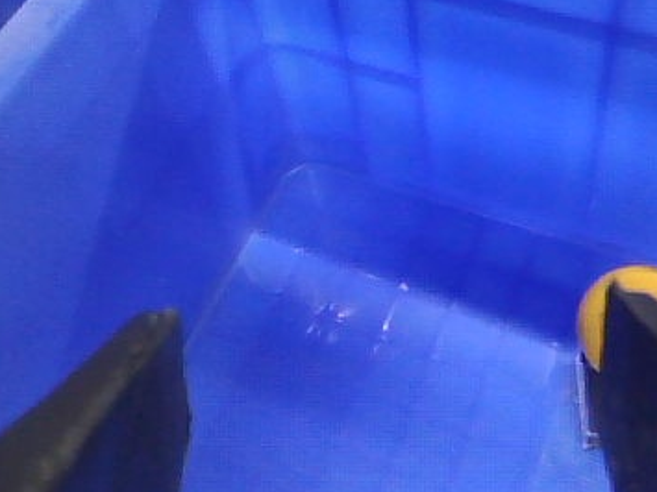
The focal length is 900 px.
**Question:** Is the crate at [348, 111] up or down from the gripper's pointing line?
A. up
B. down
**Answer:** B

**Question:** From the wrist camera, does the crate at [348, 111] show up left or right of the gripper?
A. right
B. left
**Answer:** B

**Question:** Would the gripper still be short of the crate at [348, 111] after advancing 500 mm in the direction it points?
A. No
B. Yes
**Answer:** A

